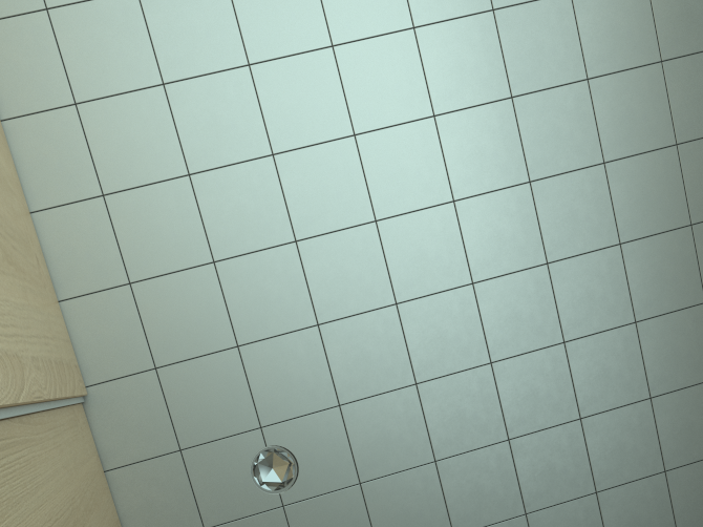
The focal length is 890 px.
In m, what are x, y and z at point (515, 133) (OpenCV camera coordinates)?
(0.64, -0.48, 3.77)

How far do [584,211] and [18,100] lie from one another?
218cm

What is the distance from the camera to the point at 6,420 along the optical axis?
1876 millimetres

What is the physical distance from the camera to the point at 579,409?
369 cm

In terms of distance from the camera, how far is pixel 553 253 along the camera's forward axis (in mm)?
3749

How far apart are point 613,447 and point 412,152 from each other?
57.0 inches

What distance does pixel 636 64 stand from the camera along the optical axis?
12.8ft

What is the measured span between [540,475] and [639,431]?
1.54 ft

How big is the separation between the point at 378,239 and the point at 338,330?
1.24 ft

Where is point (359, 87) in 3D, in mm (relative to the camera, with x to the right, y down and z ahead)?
(29, -631, 3676)

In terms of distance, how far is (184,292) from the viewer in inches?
136

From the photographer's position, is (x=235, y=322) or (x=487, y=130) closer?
(x=235, y=322)

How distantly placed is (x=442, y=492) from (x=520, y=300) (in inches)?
32.9

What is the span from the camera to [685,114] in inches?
154

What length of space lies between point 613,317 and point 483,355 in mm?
579

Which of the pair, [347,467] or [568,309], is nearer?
[347,467]

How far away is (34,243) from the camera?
3197mm

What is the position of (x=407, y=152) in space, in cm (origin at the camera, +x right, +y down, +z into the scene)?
(22, -40, 368)

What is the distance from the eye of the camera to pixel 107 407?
334 centimetres

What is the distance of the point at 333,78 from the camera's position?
366cm

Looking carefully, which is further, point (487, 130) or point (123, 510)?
point (487, 130)
